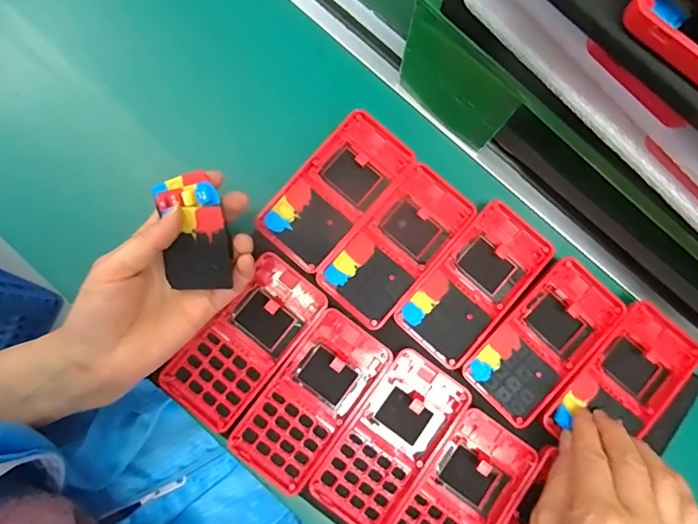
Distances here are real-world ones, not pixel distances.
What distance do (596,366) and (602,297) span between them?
5.2 cm

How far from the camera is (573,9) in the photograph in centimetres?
19.8

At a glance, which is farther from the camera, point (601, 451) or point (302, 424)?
point (302, 424)

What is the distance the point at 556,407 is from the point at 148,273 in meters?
0.30

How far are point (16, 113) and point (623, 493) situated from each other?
82.3 centimetres

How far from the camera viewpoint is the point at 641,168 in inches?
9.49

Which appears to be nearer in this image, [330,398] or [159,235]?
[159,235]

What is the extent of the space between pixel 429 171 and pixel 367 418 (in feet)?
0.63

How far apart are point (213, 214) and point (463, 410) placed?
8.60 inches

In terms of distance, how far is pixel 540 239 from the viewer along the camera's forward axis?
13.78 inches

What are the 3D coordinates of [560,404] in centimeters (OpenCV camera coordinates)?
(15.3, 10.3, 33.5)

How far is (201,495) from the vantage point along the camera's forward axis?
1.255 feet

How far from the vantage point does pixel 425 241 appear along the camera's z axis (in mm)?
359

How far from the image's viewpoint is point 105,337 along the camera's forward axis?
290mm

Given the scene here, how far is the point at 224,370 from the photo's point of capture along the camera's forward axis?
0.34m

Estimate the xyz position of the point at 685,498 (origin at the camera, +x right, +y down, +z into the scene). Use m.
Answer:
(0.206, 0.145, 0.283)

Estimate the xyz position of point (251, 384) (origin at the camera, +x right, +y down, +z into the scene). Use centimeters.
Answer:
(-7.1, 9.0, 33.7)

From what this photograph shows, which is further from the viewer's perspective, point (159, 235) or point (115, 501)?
point (115, 501)

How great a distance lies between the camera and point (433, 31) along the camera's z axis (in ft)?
1.00

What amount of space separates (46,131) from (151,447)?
1.740 feet

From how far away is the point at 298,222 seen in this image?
350 mm
